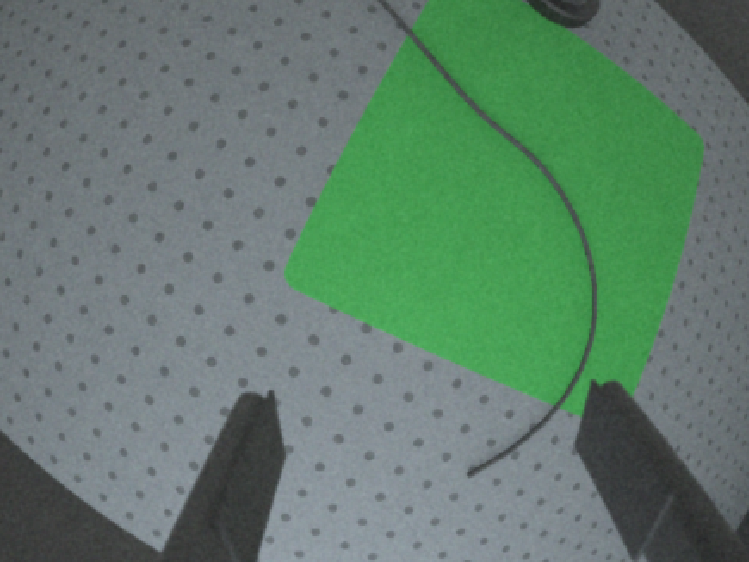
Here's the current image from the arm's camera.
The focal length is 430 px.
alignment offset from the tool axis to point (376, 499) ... Left by 19 millimetres, down by 217 millimetres
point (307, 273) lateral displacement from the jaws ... Left by 70 millimetres
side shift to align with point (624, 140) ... Right by 222 millimetres
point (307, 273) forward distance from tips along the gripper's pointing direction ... 223 millimetres
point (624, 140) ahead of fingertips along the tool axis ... 310 millimetres
